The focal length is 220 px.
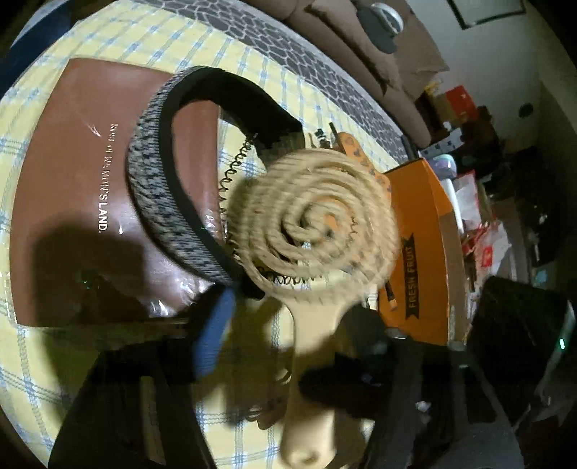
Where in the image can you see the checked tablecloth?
(118, 39)

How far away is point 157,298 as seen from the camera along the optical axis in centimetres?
10.1

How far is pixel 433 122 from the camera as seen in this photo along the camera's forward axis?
1.241 m

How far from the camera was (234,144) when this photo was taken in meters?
0.164

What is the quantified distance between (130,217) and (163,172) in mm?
41

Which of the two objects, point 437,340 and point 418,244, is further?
point 418,244

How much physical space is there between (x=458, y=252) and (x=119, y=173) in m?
0.529

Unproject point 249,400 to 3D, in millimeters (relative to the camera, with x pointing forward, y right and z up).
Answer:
(121, -26, -117)

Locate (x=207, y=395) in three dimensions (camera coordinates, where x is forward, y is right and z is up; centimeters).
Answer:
(10.6, -5.0, -10.2)

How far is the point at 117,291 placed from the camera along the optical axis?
8.7cm

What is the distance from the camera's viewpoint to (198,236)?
0.091m

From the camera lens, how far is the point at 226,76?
0.396ft

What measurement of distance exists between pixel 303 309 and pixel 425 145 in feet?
5.330

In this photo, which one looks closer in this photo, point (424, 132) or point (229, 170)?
point (229, 170)

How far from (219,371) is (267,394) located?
45 mm

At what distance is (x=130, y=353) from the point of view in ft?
0.188

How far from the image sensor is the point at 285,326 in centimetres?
15.5

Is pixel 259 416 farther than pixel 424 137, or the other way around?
pixel 424 137
